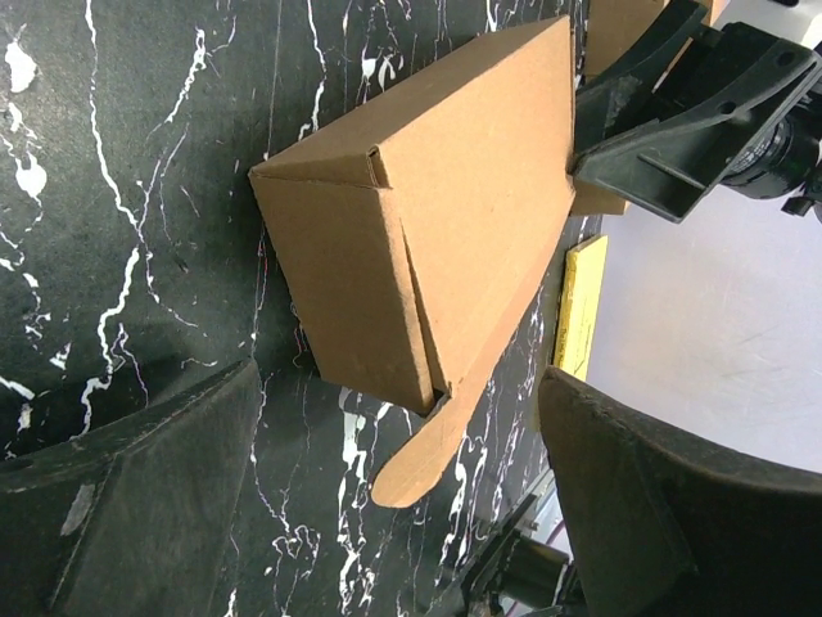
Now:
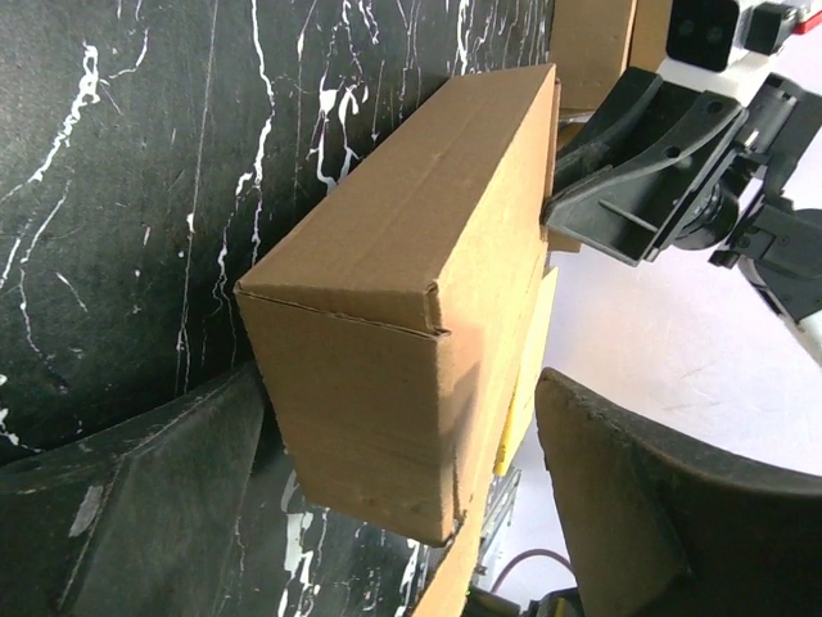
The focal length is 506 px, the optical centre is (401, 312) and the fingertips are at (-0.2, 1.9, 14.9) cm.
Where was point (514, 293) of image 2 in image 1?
[526, 223]
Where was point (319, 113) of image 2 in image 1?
[362, 78]
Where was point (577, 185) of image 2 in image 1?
[614, 140]
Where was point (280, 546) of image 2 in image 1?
[338, 438]
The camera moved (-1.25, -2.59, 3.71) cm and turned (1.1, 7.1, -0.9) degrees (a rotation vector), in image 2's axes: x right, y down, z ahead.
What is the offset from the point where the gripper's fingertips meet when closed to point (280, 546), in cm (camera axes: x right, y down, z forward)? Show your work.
Match in image 1: (338, 438)
Lens distortion: small
Without the rotation = (338, 438) rotated by (-1.1, -7.1, 0.9) degrees = (270, 450)
Disparity in y = 450 - 546 = -96 px
Pixels from centre = 450 - 312 = 138 px
Depth = (focal length * move down - pixels from centre * move ahead) / disparity = (506 * (-2.59) - 138 * 3.71) / (-96) = (-1310.54 - 511.98) / (-96) = -1822.52 / (-96) = 19.0 cm
Right of the camera = (x - centre x) * depth / focal length = (280 - 401) * 19.0 / 506 = -4.5 cm
Down from the camera = (y - centre y) * depth / focal length = (546 - 312) * 19.0 / 506 = 8.8 cm
Offset = (right, down, depth) - fingertips = (-4.5, 8.8, 19.0) - (-0.2, 1.9, 14.9) = (-4.3, 6.9, 4.1) cm
Is that point where the fingertips would close? no
